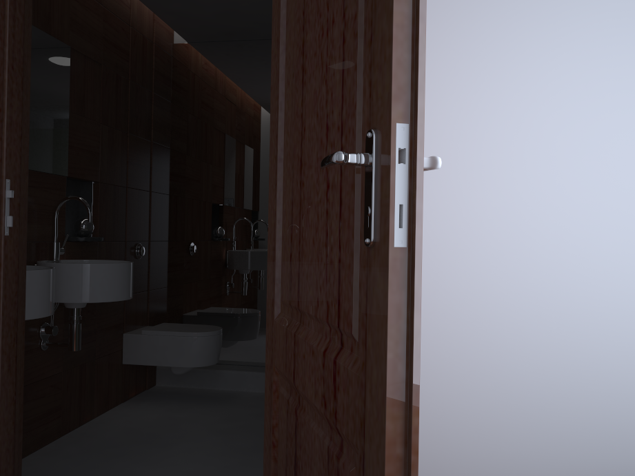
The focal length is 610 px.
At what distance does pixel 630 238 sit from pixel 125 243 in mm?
2910

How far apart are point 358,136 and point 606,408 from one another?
0.86 metres

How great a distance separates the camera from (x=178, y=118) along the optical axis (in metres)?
4.17

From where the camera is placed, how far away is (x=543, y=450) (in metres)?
1.29

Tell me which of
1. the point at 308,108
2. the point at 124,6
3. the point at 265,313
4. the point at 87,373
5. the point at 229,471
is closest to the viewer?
the point at 308,108

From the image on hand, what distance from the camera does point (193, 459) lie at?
8.89 feet

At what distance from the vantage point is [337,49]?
2.89 feet

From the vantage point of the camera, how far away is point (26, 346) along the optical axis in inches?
105

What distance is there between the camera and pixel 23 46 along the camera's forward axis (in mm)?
1519

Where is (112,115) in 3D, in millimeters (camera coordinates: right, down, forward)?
(-1146, -687, 3391)

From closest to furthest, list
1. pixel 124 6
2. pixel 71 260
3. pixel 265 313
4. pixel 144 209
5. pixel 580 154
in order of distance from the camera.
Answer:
pixel 580 154
pixel 71 260
pixel 124 6
pixel 144 209
pixel 265 313

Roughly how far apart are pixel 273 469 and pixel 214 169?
10.2 feet

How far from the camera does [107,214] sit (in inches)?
132

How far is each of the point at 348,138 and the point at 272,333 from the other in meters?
0.56

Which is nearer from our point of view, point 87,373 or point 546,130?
point 546,130

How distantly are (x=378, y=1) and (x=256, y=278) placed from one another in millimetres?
3447

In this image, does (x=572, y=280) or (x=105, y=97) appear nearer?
(x=572, y=280)

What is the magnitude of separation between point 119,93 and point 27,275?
1728 millimetres

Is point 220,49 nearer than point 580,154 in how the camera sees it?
No

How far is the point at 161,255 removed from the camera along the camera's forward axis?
160 inches

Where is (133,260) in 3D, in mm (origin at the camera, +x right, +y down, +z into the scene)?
(-1112, 137, 3673)

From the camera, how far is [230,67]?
13.5ft

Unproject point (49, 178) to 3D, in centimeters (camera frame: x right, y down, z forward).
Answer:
(-124, -28, 282)
